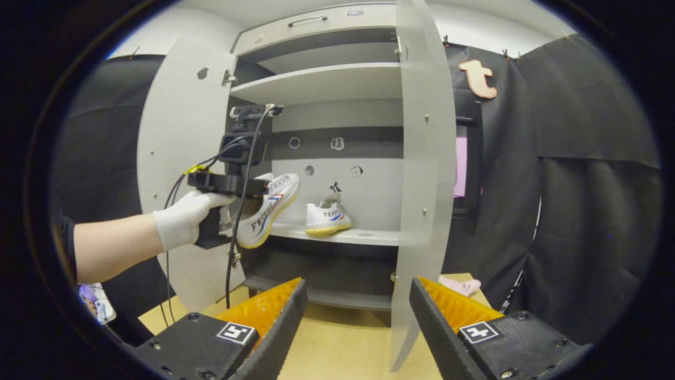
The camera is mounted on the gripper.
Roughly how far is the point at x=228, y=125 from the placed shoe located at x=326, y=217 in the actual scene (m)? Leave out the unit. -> 0.413
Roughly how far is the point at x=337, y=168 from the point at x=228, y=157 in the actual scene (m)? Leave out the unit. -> 0.471
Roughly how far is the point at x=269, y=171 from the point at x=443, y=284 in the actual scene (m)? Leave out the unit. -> 0.794
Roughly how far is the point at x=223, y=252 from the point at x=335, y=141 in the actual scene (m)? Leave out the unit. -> 0.546
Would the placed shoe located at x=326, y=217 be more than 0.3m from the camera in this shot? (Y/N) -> Y
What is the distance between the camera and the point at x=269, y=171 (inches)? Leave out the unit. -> 30.4
